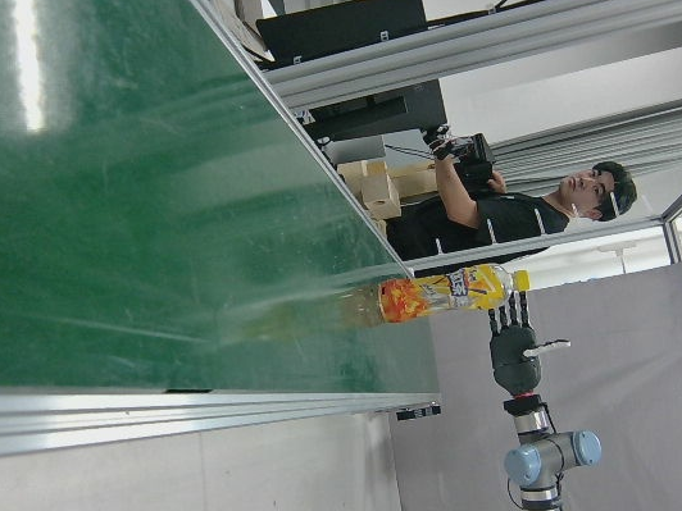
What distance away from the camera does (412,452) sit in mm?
1751

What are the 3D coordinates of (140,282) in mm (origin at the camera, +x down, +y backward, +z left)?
(12, -259, 86)

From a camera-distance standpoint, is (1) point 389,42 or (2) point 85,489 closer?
(2) point 85,489

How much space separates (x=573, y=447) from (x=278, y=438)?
692 mm

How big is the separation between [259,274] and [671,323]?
1587mm

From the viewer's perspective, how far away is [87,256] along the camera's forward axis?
22.7 centimetres

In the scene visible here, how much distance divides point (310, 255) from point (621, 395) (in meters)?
1.434

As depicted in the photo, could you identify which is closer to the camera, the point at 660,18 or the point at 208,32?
the point at 208,32

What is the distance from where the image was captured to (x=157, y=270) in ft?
0.899

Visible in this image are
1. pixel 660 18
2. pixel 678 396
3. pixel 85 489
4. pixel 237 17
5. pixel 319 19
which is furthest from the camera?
pixel 678 396

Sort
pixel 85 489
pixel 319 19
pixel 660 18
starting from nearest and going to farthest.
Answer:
1. pixel 85 489
2. pixel 660 18
3. pixel 319 19

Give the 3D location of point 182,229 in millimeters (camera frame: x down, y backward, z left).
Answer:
(-13, -305, 80)

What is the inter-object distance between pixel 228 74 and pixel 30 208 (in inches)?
9.51

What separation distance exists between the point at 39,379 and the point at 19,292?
0.095 feet

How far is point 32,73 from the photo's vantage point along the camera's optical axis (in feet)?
0.707

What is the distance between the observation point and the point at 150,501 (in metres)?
0.588

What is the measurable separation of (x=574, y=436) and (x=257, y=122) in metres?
1.109

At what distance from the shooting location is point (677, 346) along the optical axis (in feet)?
5.294

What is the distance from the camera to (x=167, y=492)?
617 millimetres

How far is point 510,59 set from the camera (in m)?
0.727

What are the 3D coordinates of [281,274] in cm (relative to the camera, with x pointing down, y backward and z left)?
(1.5, -45.1, 4.5)

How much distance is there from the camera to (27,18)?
219 mm

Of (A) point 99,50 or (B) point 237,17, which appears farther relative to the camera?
(B) point 237,17
